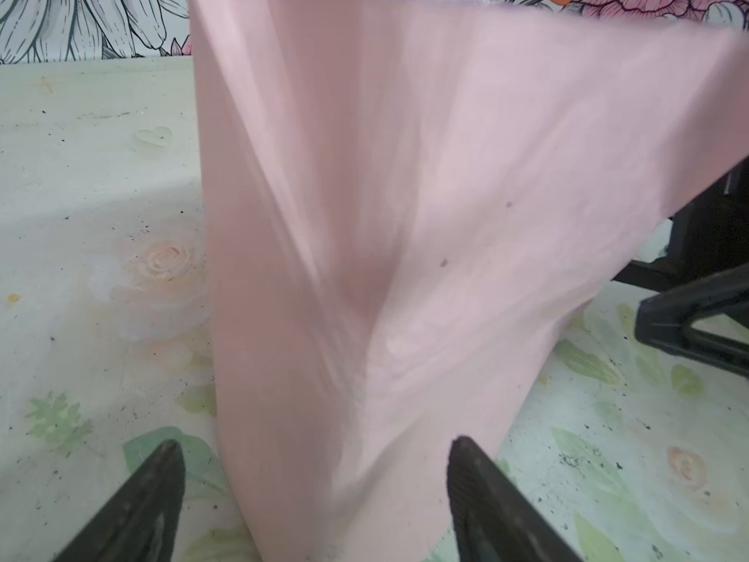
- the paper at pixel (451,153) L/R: right
